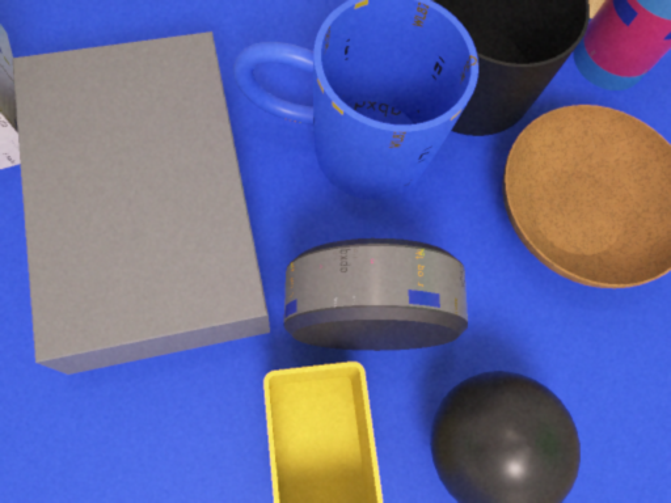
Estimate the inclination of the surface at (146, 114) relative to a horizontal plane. about 0°
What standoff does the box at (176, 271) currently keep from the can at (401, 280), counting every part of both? about 7 mm
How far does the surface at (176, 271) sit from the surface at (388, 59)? about 163 mm
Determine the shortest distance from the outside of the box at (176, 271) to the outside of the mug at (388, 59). about 7 mm
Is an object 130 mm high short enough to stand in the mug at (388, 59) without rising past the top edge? no
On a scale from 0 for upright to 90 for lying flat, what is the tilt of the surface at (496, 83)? about 1°
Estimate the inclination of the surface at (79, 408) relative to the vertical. about 90°
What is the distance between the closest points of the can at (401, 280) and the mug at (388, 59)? about 49 mm
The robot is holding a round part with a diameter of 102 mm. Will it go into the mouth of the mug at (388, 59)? no
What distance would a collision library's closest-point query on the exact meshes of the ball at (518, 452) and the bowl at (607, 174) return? about 61 mm
